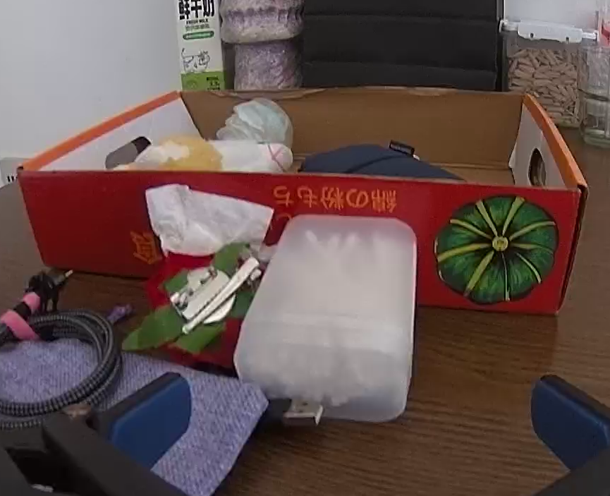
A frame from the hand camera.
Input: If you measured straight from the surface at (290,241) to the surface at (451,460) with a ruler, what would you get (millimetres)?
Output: 117
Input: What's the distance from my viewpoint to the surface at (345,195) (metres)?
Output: 0.244
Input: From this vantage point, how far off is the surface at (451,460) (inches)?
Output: 7.0
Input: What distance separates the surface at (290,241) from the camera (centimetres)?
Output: 23.6
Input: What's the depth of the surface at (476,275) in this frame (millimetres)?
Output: 246
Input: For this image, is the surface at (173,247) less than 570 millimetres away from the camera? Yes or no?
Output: yes
